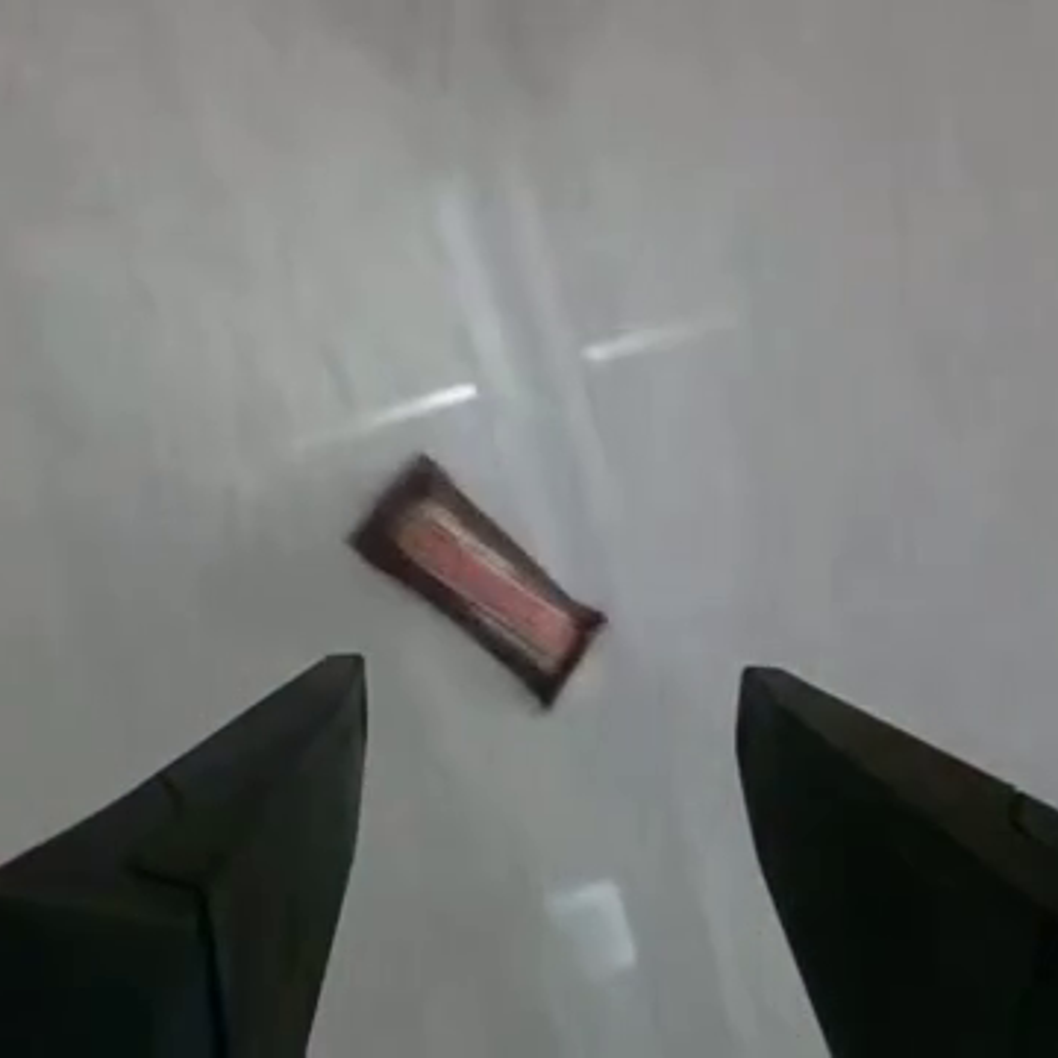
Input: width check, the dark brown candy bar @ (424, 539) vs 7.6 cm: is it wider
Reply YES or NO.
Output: NO
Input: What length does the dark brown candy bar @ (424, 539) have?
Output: 8.4 cm
